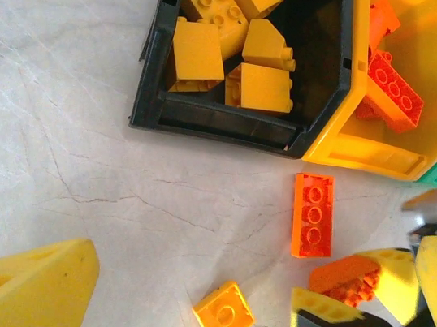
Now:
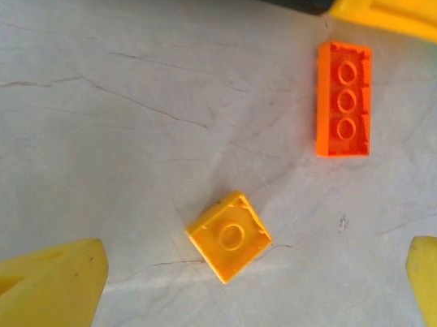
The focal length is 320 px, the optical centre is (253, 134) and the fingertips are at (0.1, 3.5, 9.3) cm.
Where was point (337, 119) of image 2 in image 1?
[307, 228]
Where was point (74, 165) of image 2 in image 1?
[122, 257]
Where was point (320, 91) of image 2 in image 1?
[295, 207]
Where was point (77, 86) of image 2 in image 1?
[132, 202]
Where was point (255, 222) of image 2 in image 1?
[243, 305]
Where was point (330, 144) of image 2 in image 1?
[301, 247]
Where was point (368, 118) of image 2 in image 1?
[330, 227]
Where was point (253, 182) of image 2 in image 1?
[243, 273]
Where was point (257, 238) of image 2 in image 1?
[243, 318]
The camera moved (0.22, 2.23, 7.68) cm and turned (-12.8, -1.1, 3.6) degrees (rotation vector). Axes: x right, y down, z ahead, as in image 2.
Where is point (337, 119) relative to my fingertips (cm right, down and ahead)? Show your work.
Match in image 1: (307, 228)
Lens distortion: small
With the camera's turn undone = (307, 228) rotated by (12.8, 1.1, -3.6) degrees = (315, 151)
Shift in y = 151 − 119 = 32 px
Pixels from centre = 151 − 134 = 17 px
Depth = (focal length × move down − pixels from centre × move ahead) ÷ shift = (320 × 2.23 − 17 × 7.68) ÷ 32 = (713.6 − 130.56) ÷ 32 = 583.04 ÷ 32 = 18.2 cm
Right of the camera = (x − centre x) × depth ÷ focal length = (337 − 253) × 18.2 ÷ 320 = 4.8 cm
Down from the camera = (y − centre y) × depth ÷ focal length = (119 − 134) × 18.2 ÷ 320 = -0.9 cm
From the fingertips = (right, down, depth) − fingertips = (4.8, -0.9, 18.2) − (0.1, 3.5, 9.3) = (4.7, -4.4, 8.9) cm
Would closing now pinch that exact spot? no
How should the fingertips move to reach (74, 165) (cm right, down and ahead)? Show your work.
Match in image 1: (122, 257)
Lens distortion: small
With the camera's turn undone = (122, 257) rotated by (12.8, 1.1, -3.6) degrees = (142, 187)
Shift in x = 142 − 74 = 68 px
Pixels from centre = 142 − 253 = -111 px
Depth = (focal length × move right − pixels from centre × move ahead) ÷ shift = (320 × 0.22 − (-111) × 7.68) ÷ 68 = (70.4 − (-852.48)) ÷ 68 = 922.88 ÷ 68 = 13.6 cm
Right of the camera = (x − centre x) × depth ÷ focal length = (74 − 253) × 13.6 ÷ 320 = -7.6 cm
Down from the camera = (y − centre y) × depth ÷ focal length = (165 − 134) × 13.6 ÷ 320 = 1.3 cm
From the fingertips = (right, down, depth) − fingertips = (-7.6, 1.3, 13.6) − (0.1, 3.5, 9.3) = (-7.7, -2.2, 4.3) cm
Would closing now pinch that exact spot? no
